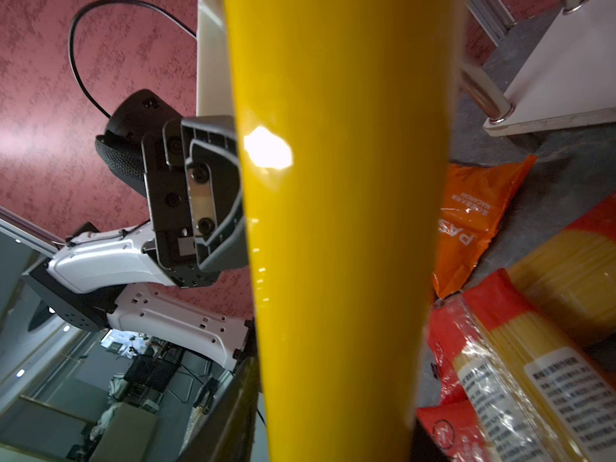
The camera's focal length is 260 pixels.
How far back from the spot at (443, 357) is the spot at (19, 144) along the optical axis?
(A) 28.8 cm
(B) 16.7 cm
(A) 28.8 cm

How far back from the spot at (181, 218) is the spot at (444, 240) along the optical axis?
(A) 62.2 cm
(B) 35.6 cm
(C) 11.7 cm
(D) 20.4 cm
(D) 20.4 cm

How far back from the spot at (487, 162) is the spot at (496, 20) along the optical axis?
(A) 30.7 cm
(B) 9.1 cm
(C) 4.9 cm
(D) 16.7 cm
(D) 16.7 cm

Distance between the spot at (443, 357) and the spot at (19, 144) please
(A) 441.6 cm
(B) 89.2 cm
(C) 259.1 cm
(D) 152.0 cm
(B) 89.2 cm

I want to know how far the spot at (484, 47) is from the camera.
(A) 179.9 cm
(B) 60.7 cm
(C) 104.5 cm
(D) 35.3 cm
(B) 60.7 cm

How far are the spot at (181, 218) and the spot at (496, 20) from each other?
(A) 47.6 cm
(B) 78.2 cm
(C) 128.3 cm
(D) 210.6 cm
(B) 78.2 cm

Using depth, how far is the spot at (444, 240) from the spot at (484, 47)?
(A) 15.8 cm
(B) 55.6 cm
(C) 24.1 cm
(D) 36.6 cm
(B) 55.6 cm

